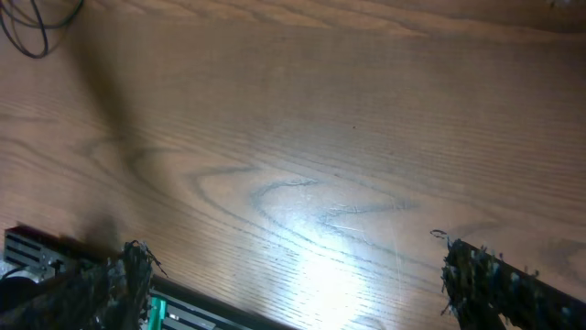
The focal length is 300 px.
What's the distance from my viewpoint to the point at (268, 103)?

The point at (268, 103) sits about 374 mm away.

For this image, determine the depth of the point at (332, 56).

Roughly 346 mm.

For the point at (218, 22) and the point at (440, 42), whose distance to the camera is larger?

The point at (218, 22) is farther.

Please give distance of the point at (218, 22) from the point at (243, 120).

The distance is about 132 mm.

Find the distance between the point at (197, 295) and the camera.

429 mm or so.

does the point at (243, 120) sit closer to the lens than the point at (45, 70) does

Yes

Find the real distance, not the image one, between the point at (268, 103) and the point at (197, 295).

Straight line: 293 mm.

